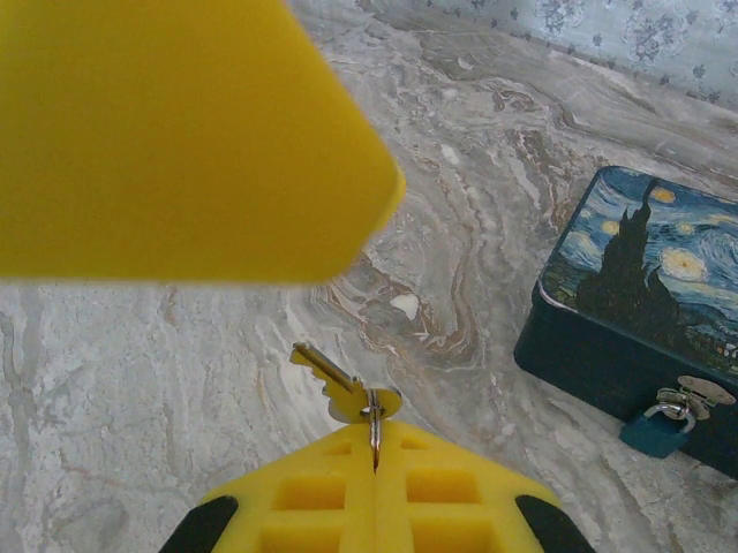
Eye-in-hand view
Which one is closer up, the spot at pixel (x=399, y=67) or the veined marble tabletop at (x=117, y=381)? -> The veined marble tabletop at (x=117, y=381)
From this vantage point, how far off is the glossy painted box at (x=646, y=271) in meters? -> 0.234 m
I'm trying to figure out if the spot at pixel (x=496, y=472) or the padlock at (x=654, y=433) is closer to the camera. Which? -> The spot at pixel (x=496, y=472)
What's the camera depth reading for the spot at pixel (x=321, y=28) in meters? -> 0.611 m
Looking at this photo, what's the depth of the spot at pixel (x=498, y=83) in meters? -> 0.503 m
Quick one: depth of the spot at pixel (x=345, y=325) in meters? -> 0.308 m
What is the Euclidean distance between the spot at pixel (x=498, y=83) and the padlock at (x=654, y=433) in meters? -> 0.404 m
